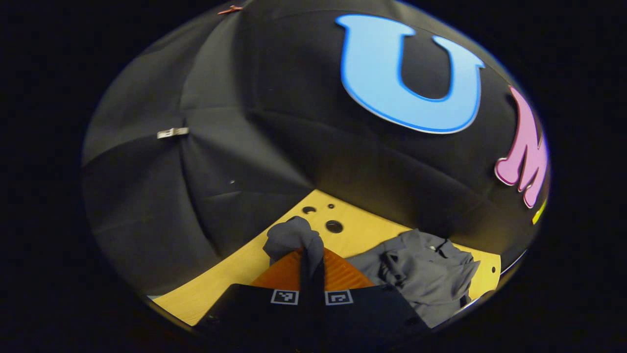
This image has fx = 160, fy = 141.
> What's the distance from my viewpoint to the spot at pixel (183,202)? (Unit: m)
0.405
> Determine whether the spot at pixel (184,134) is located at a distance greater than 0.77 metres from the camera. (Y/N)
N
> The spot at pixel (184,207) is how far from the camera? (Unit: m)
0.409
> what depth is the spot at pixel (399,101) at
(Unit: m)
0.226
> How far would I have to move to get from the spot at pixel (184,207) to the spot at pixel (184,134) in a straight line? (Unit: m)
0.282
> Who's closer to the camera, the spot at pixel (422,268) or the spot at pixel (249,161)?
spot at pixel (422,268)
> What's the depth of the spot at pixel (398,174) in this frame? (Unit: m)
0.336
